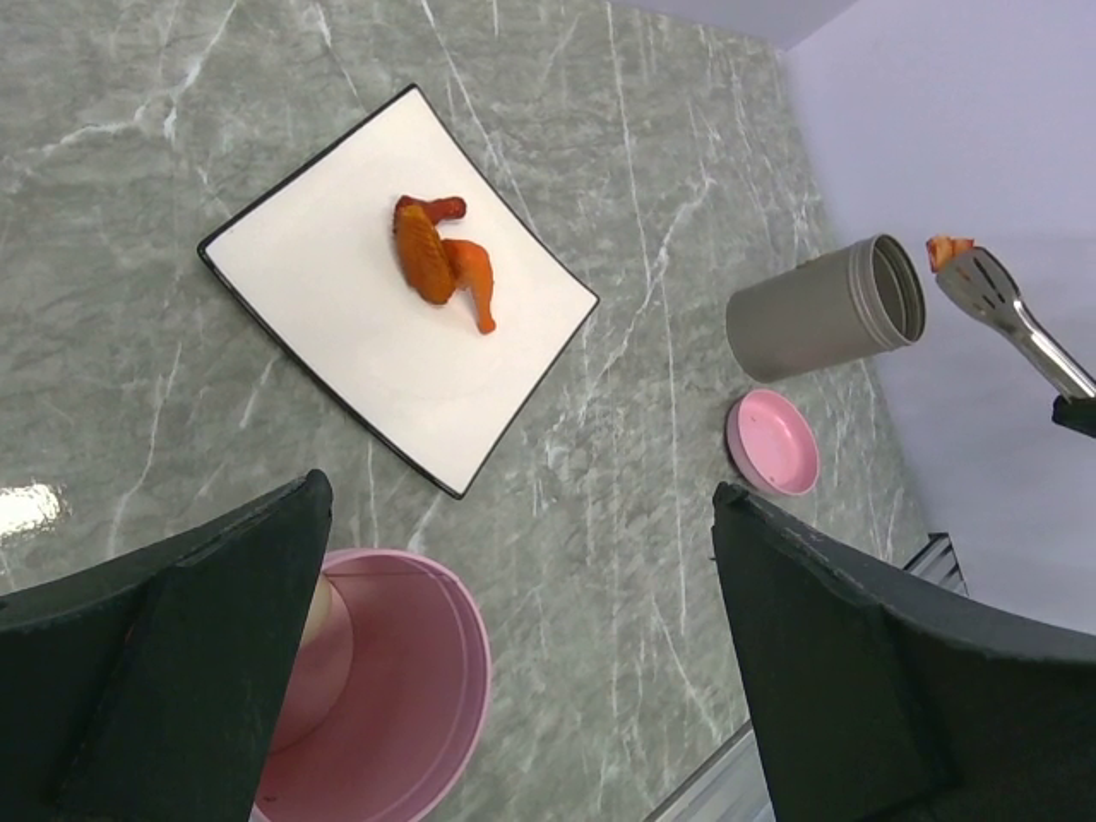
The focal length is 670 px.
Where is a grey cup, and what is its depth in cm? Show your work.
Position in the image: (850, 303)
Endpoints: (806, 263), (843, 362)
Size in pixels = sqrt((843 - 806)^2 + (362 - 263)^2) = 106 px
Real size: about 10.2 cm
Depth = focal length * real size / size in pixels = 670 * 10.2 / 106 = 64.5 cm
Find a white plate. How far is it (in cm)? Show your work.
Position in the image: (305, 256)
Endpoints: (304, 166), (515, 413)
Size in pixels = sqrt((515 - 304)^2 + (413 - 166)^2) = 325 px
Real size: about 21.5 cm
Depth = focal length * real size / size in pixels = 670 * 21.5 / 325 = 44.3 cm
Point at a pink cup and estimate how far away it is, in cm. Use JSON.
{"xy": [386, 752], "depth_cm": 30.1}
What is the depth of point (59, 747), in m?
0.07
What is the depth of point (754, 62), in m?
0.85
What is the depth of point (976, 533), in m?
0.90
